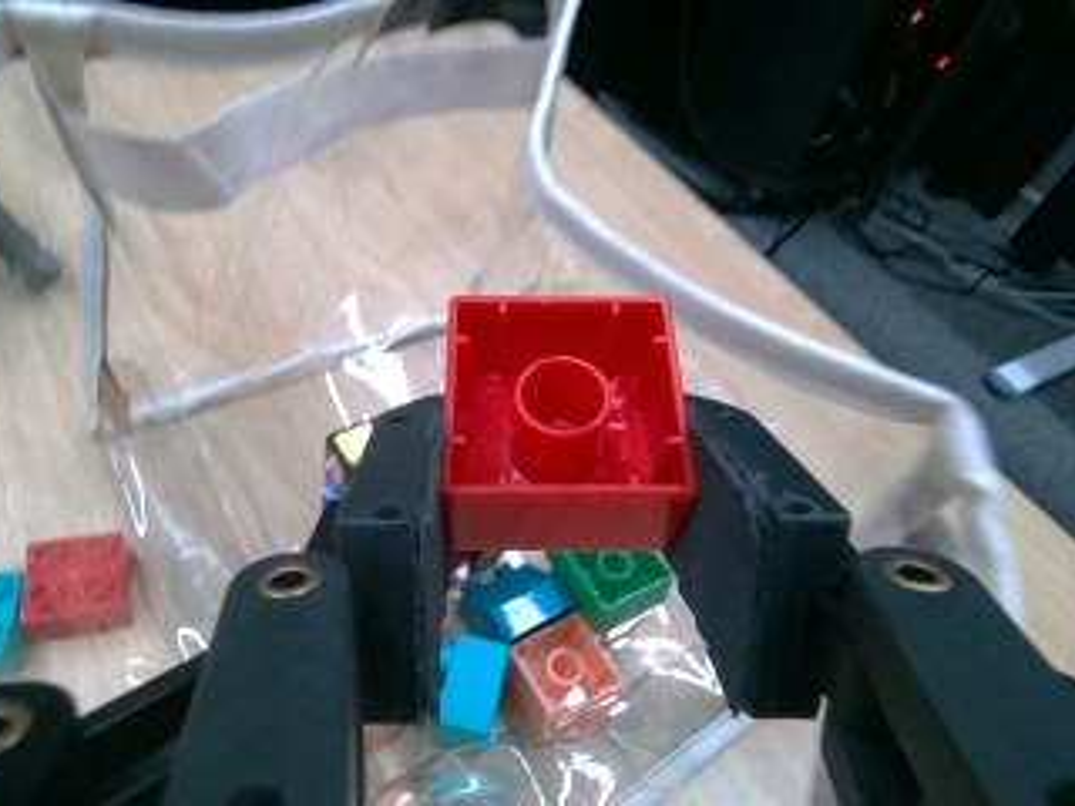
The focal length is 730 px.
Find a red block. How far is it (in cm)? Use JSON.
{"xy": [78, 565], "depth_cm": 26.2}
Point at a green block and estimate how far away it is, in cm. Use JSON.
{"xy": [616, 579], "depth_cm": 26.8}
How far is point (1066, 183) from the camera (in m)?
1.643
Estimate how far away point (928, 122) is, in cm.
133.7
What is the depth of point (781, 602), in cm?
7.4
